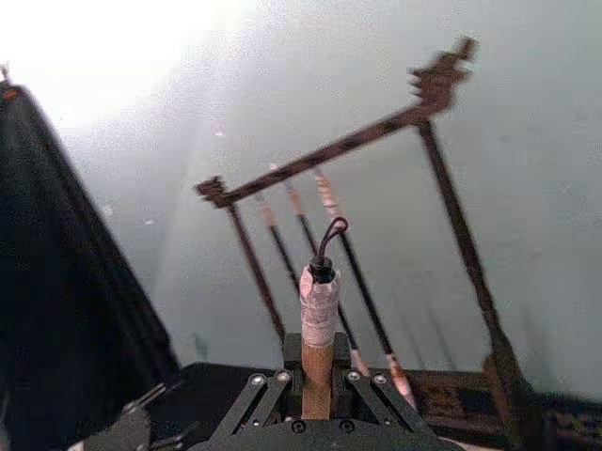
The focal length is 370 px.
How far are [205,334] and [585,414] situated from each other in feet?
2.381

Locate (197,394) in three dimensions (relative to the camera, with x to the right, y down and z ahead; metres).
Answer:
(-0.216, 0.357, 0.780)

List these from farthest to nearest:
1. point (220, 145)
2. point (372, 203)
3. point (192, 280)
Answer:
point (192, 280), point (220, 145), point (372, 203)

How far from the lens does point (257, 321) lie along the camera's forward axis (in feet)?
2.394

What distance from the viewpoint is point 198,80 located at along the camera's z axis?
1.915 feet

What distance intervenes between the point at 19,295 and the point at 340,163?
84.7cm

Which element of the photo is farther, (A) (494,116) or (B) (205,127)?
(B) (205,127)

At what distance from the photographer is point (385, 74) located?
401 millimetres

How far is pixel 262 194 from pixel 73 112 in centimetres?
61.3

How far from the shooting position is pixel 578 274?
14.01 inches

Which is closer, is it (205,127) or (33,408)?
(205,127)

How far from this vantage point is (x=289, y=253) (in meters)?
0.597

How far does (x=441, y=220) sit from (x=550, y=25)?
20.3 centimetres

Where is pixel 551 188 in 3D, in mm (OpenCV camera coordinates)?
(237, -35, 343)

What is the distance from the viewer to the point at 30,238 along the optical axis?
90.4 cm

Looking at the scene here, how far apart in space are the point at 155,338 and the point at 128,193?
1.338ft

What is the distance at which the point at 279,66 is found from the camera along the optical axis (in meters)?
0.480

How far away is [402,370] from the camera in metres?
0.369

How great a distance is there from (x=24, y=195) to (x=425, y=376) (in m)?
1.007

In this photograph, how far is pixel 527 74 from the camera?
0.323 m

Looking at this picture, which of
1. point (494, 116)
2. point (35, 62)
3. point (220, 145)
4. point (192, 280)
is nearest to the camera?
point (494, 116)

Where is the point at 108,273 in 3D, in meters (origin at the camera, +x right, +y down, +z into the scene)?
(-0.503, 0.127, 0.975)

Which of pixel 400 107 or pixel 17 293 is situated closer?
pixel 400 107
